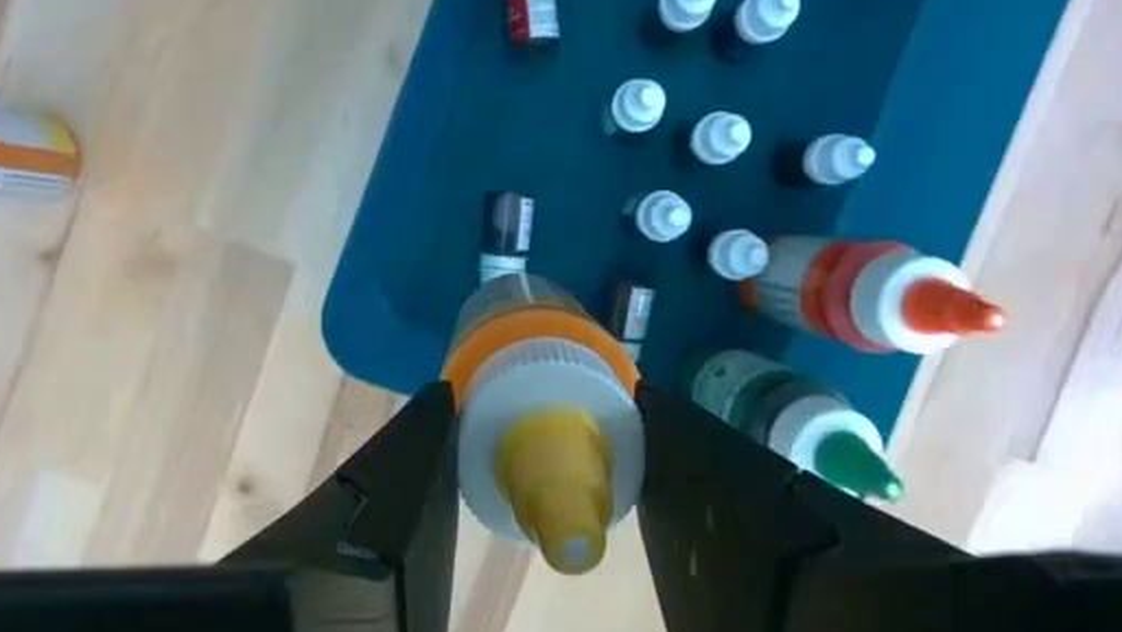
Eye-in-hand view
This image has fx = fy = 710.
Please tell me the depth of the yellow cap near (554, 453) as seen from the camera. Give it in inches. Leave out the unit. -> 3.6
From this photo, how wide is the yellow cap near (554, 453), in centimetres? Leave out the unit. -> 1.5
